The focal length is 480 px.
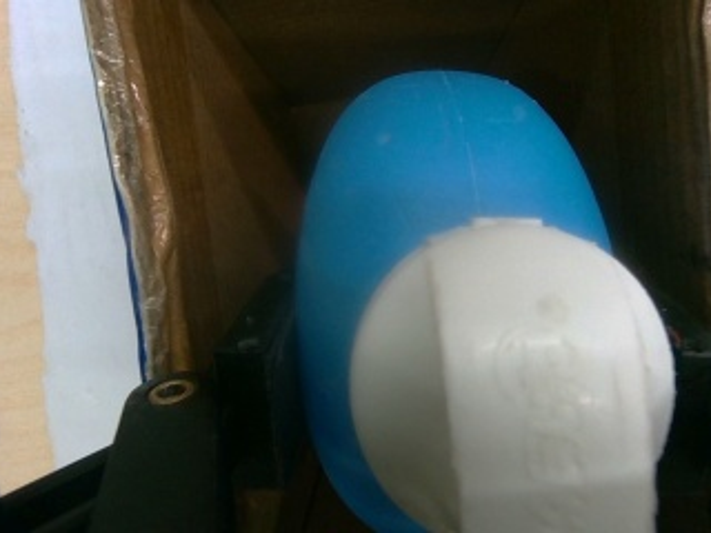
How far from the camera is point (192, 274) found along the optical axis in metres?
0.089

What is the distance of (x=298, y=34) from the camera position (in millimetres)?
149

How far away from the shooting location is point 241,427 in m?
0.074

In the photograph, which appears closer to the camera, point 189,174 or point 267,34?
point 189,174

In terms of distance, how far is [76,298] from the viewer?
0.851ft

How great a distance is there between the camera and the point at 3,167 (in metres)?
0.264

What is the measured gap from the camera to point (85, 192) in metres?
0.256

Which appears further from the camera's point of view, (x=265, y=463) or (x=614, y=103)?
(x=614, y=103)

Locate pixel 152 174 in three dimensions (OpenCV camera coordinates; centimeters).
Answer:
(-3.2, -1.5, 7.9)

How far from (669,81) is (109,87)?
0.306ft

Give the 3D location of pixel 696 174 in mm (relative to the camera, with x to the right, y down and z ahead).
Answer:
(58, -16, 76)

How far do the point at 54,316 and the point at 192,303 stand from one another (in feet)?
0.756

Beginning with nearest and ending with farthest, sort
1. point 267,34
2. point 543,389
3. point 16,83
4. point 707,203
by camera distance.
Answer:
point 543,389 → point 707,203 → point 267,34 → point 16,83

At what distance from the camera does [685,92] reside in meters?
0.077

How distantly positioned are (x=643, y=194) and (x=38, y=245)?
27.7cm

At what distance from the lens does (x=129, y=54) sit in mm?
78

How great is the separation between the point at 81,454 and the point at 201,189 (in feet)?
0.758

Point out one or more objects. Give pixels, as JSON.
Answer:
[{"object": "blue bottle", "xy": [434, 223]}]
